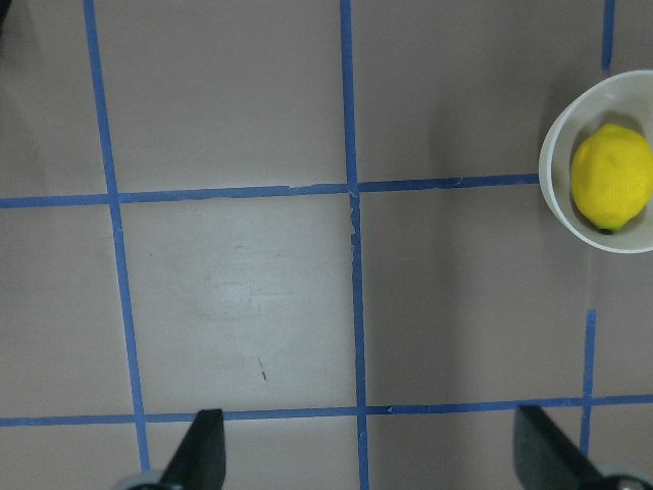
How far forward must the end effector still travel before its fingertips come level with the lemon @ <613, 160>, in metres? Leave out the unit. 0.254
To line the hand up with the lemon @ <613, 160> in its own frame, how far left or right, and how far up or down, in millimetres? right: 226 and up: 102
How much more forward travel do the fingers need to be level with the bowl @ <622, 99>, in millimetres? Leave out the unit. 289
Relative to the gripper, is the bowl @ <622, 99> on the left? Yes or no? No.
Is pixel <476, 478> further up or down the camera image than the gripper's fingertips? Down.
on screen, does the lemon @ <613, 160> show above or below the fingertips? Above.
